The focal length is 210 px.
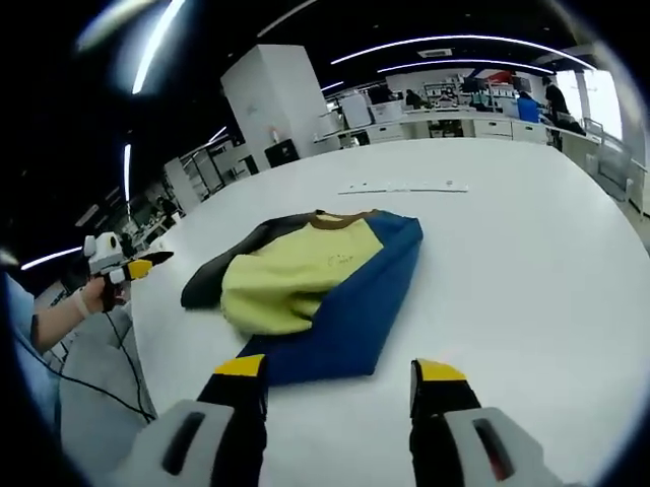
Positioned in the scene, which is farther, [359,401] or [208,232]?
[208,232]

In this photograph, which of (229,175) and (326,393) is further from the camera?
(229,175)

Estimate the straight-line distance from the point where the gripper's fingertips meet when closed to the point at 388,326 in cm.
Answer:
5.3

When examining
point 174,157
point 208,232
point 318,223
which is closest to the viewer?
point 318,223

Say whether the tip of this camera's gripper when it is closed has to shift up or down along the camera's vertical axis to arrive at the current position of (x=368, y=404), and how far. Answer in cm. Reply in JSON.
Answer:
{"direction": "down", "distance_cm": 5.5}

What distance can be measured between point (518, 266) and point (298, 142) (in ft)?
9.26

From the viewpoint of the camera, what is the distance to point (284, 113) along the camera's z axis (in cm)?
217.4

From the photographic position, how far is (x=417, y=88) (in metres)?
4.25

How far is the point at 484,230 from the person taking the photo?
240 mm

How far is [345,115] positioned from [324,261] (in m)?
2.41

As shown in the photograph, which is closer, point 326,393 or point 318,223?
point 326,393

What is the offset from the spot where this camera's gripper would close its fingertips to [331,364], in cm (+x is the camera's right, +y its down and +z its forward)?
(-1.5, 2.8, 3.2)

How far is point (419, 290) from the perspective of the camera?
8.19 inches

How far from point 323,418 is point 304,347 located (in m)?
0.07

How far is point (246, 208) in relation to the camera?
0.70m

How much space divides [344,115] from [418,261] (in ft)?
7.98

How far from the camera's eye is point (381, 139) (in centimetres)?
199.6

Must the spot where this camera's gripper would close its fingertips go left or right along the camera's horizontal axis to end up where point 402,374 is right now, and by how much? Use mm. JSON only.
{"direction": "right", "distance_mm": 41}

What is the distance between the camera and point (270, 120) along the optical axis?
2308mm

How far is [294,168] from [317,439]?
109.9 cm

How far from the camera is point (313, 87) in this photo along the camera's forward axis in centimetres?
243.1

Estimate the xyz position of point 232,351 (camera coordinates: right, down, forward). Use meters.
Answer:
(-0.125, 0.108, 0.219)

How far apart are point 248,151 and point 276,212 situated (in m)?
3.30

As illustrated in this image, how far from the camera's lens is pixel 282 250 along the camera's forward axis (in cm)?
34.9

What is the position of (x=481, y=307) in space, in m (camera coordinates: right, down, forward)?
(0.137, 0.044, 0.165)

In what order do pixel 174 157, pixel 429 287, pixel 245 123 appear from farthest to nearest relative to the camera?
pixel 174 157 → pixel 245 123 → pixel 429 287

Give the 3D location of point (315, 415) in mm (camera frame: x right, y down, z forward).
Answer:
(-17, 125, 141)
